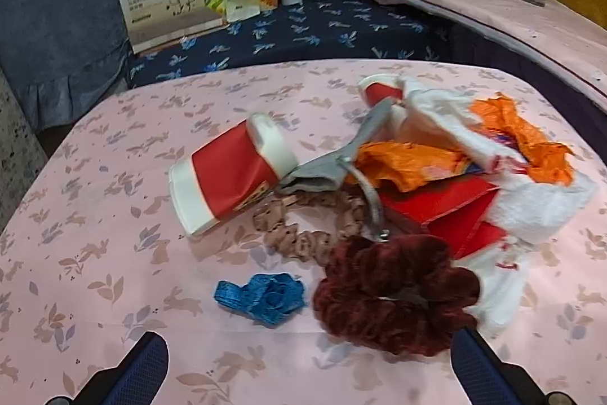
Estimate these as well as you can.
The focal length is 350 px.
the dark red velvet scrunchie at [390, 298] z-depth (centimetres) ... 18.1
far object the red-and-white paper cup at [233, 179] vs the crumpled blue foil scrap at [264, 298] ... red-and-white paper cup
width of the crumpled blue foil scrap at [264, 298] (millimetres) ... 29
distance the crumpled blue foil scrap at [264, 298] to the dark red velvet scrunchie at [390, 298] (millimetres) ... 69
